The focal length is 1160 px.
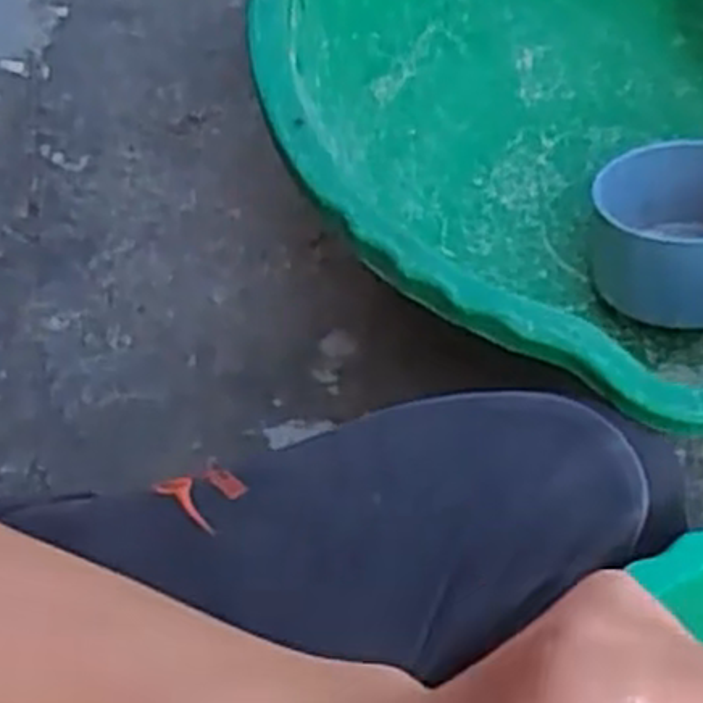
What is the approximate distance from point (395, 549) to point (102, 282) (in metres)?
0.393

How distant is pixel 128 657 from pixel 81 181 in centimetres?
56.7

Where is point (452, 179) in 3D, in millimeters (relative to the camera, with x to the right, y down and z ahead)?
(72, -121, 815)

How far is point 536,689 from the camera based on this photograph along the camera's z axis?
265 mm

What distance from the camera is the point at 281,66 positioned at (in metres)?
0.618

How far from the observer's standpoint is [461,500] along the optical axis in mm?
476

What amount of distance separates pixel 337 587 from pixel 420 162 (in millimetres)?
428

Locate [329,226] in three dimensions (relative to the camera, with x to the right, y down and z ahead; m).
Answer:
(-0.014, -0.086, 0.801)

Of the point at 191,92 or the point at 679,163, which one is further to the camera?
the point at 191,92

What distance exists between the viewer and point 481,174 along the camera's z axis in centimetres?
82.0

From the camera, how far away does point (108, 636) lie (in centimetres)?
33.8

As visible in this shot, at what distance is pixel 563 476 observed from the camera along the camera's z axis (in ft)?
1.571

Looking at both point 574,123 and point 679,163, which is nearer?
point 679,163

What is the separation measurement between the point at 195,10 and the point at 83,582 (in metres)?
0.652

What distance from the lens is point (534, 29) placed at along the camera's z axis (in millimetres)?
848

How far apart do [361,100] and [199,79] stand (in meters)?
0.171

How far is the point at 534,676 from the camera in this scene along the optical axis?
26.6 centimetres

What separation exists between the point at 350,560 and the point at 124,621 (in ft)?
0.448

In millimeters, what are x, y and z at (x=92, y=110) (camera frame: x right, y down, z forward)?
(-187, -175, 861)

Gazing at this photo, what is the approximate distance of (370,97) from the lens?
30.64 inches
